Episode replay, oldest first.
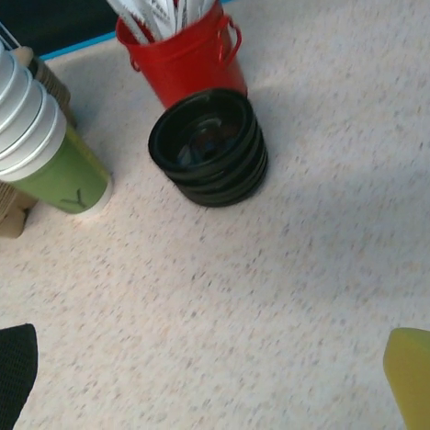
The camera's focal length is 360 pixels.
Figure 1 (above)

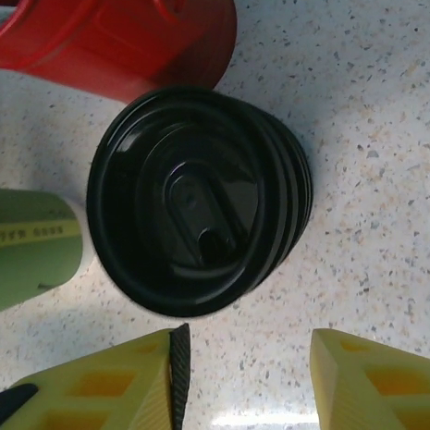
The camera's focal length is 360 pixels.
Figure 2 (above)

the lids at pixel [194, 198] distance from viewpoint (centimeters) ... 15.6
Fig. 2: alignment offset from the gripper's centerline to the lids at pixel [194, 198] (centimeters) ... left by 2.2 and up by 0.9
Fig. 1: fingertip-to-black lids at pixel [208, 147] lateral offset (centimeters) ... right by 0.4
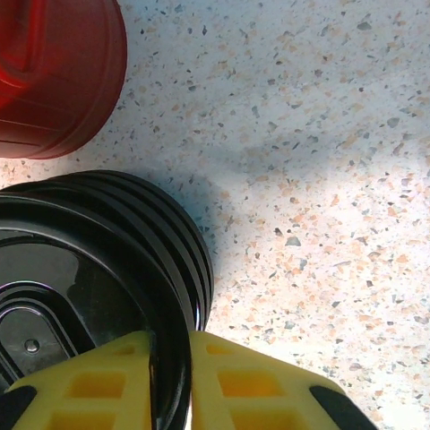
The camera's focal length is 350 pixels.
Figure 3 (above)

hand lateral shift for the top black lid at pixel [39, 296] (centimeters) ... left by 3.8
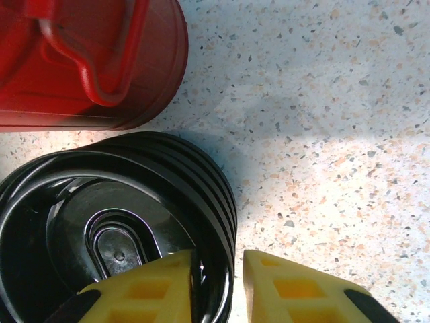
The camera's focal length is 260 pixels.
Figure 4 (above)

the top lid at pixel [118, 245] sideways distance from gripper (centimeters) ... left by 4.2
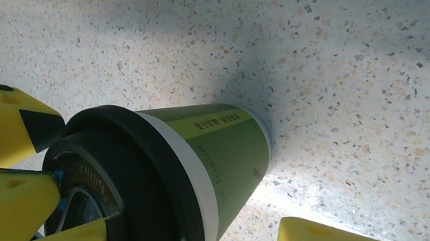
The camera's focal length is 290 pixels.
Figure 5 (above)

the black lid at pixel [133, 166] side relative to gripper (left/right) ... left
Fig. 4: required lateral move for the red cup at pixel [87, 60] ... left
